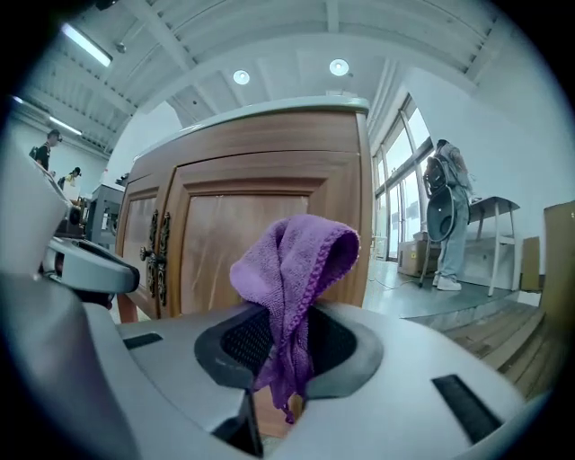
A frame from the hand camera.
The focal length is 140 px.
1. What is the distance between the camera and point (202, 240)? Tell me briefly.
Point (202, 240) sits 15.7 centimeters from the camera.
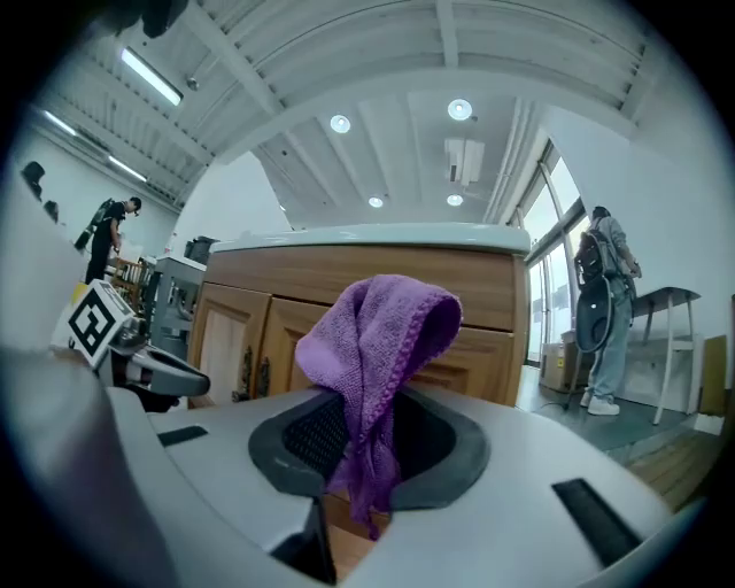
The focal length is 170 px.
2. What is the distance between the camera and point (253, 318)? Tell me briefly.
Point (253, 318) sits 22.3 centimeters from the camera.
